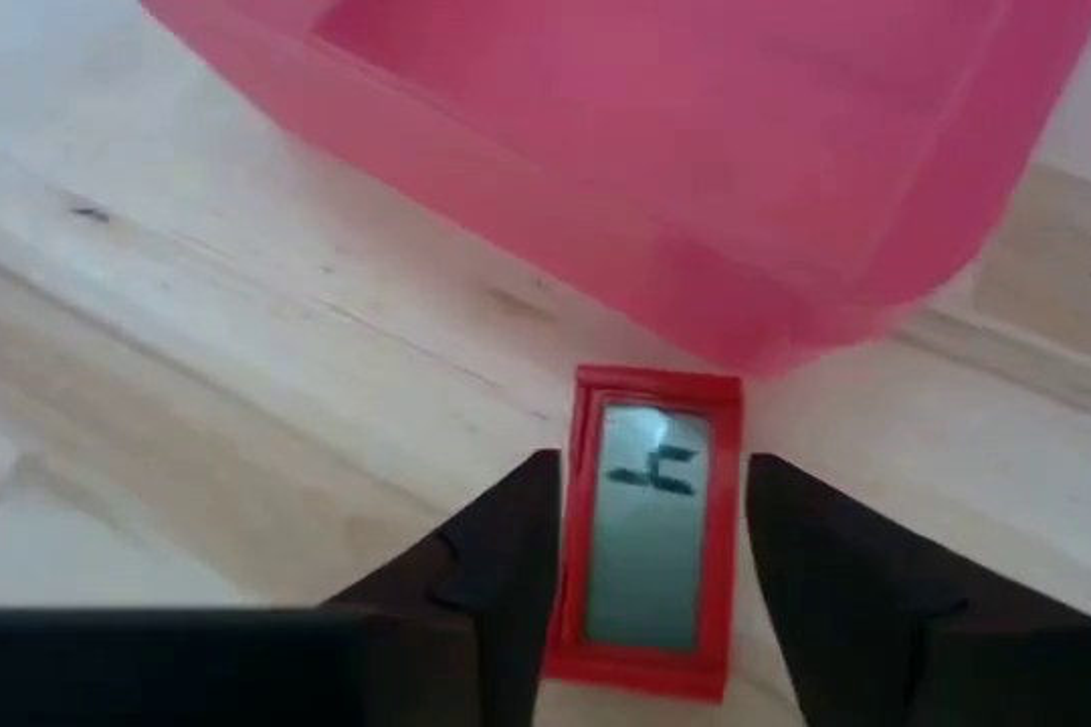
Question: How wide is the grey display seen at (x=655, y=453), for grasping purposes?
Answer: 0.020 metres

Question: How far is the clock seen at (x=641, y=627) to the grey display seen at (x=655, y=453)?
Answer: 0.032 metres

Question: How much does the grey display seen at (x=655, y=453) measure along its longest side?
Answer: 0.044 metres

